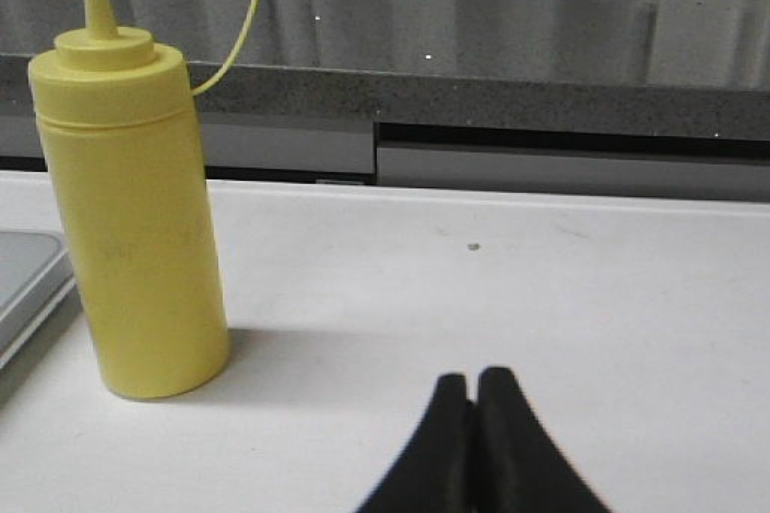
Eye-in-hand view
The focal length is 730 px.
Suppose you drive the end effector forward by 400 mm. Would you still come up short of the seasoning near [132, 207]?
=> no
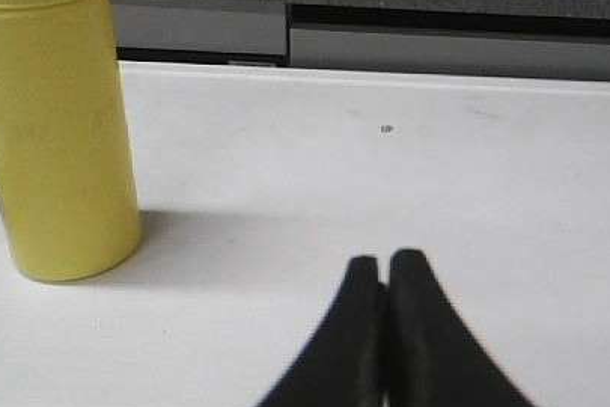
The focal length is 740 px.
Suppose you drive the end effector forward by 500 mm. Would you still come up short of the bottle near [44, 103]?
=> no
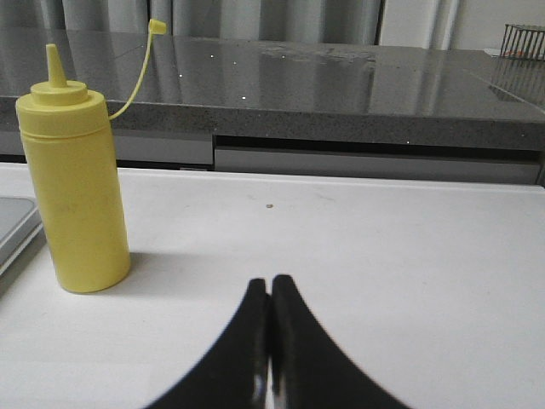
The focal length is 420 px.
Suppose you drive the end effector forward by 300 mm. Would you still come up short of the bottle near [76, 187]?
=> no
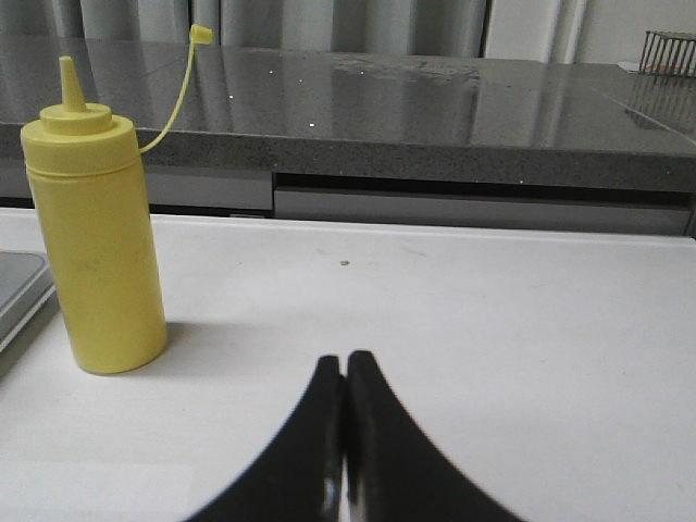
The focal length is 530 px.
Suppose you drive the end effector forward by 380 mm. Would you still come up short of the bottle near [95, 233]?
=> no
